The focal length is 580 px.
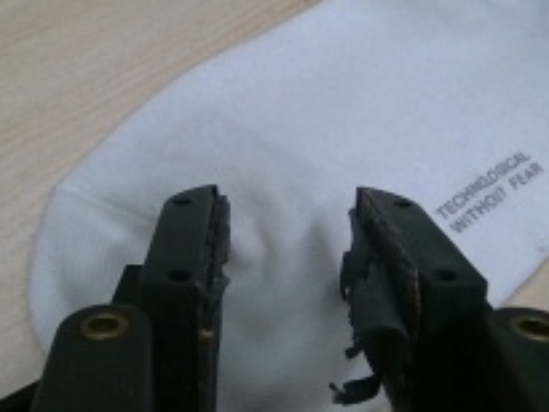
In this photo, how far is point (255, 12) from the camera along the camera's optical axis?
0.492 feet

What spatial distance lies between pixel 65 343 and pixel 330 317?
63 mm

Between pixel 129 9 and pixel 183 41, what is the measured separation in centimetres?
1.6

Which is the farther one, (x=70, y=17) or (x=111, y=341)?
(x=70, y=17)

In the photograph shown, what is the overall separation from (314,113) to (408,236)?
59 mm

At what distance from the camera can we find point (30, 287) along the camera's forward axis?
10.7 centimetres

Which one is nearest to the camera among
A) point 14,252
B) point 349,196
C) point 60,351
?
point 60,351

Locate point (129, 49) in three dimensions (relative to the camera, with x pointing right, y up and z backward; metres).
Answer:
(-0.035, 0.037, -0.137)

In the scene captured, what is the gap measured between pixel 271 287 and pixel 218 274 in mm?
33

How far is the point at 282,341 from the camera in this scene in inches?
4.40

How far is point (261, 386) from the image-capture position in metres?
0.107

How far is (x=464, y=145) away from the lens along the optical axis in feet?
0.468

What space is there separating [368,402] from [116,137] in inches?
2.94

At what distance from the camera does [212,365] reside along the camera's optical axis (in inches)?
3.05

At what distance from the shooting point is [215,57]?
140 mm

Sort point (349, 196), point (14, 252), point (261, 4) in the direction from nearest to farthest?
1. point (14, 252)
2. point (349, 196)
3. point (261, 4)

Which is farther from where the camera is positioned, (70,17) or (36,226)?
(70,17)

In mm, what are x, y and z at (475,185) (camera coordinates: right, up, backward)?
(46, 5, -138)

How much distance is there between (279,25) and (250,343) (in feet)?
0.269

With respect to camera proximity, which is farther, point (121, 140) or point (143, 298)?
point (121, 140)

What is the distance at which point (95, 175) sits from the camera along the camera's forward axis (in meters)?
0.120

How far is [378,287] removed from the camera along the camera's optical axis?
3.43 inches

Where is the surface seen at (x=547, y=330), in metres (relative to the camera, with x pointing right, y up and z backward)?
(0.032, -0.015, -0.071)
